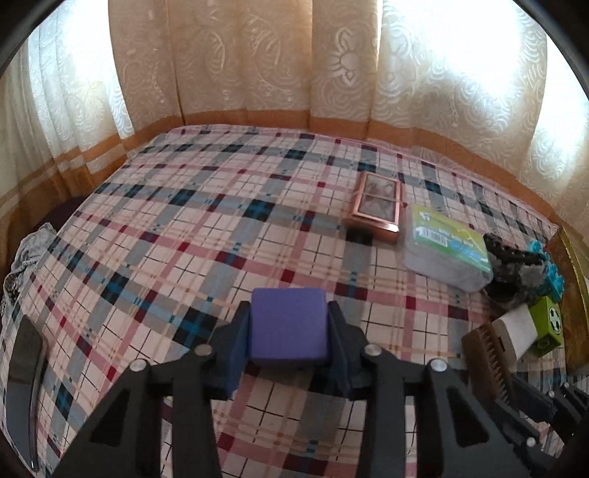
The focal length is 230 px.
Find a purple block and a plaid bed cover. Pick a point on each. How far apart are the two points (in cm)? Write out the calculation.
Purple block: at (289, 319), depth ≈ 10.6 cm
Plaid bed cover: at (213, 213), depth ≈ 18.4 cm
Difference in the image plane ≈ 9.2 cm
Depth difference = 18.4 − 10.6 = 7.8 cm
Distance = √(difference in the image plane² + depth difference²) = √(9.2² + 7.8²) = 12.1 cm
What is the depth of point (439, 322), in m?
0.119
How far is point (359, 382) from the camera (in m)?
0.067
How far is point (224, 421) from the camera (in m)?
0.088
